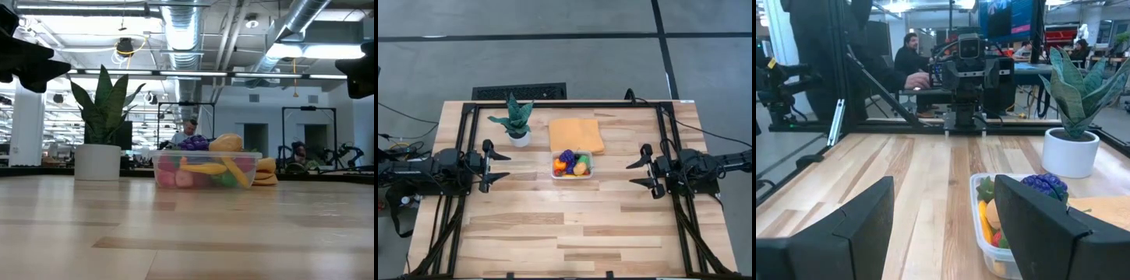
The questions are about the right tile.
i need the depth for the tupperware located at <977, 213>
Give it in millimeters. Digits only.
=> 317
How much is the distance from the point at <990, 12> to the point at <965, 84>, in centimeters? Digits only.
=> 94.6
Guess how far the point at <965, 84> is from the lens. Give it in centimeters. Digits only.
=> 59.5
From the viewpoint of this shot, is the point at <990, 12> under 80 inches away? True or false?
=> True
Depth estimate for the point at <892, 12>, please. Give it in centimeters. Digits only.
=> 486.9
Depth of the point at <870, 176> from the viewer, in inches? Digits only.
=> 20.3
